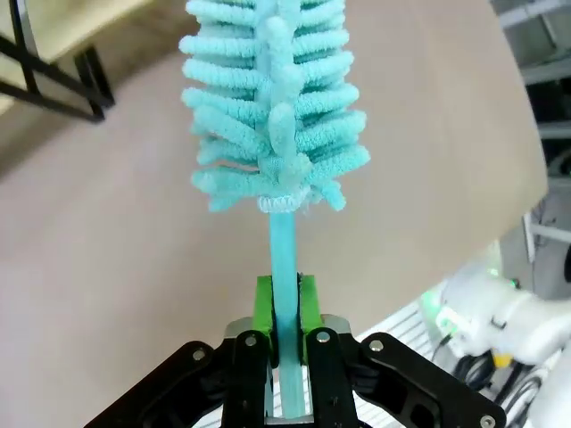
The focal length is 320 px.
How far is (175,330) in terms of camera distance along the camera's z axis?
0.363m

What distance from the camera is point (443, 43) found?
373 mm

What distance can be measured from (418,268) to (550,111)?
5.227ft

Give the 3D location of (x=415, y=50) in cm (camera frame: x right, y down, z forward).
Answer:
(17.1, -22.3, 36.6)

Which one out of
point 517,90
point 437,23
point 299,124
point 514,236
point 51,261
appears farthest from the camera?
point 514,236

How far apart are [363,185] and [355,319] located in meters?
0.177

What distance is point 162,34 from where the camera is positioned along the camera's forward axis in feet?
0.999

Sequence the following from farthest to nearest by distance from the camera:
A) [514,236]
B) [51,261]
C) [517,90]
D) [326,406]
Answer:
[514,236] → [517,90] → [51,261] → [326,406]

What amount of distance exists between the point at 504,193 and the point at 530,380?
0.594 metres

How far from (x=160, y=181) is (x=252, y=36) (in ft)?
0.879

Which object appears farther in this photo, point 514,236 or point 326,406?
point 514,236

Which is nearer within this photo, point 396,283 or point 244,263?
point 244,263

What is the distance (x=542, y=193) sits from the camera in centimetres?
45.5

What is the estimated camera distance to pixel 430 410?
77 mm

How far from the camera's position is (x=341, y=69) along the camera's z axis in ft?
0.358

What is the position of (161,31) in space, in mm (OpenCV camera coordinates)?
(-139, -211, 304)

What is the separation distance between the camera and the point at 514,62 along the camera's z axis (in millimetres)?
402

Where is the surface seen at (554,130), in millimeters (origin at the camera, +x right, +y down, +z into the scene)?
(1240, -409, 1090)

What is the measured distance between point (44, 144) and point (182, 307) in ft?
0.838

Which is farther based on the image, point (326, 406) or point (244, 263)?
point (244, 263)

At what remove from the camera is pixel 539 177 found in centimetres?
44.9

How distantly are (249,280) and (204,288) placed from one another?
0.053 m

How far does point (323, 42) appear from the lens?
0.102 meters
